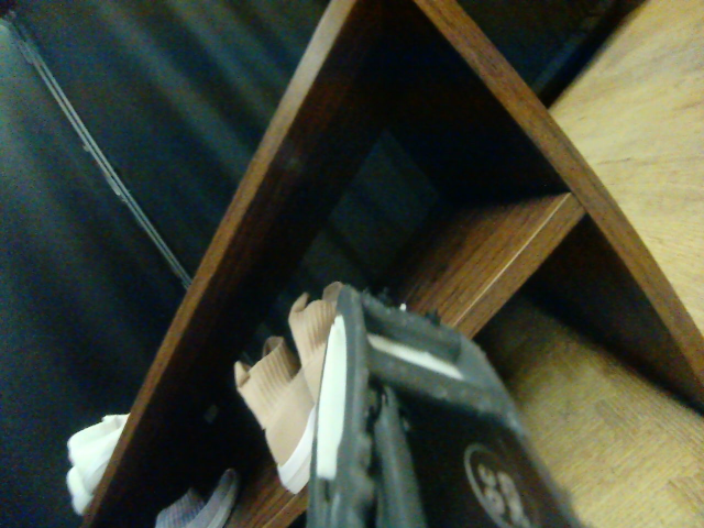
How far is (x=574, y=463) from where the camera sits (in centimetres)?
20.4

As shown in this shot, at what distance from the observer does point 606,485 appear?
181 mm

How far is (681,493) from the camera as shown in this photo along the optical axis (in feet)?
0.494

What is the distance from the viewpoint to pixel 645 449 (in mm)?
179

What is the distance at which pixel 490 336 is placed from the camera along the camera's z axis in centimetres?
35.7
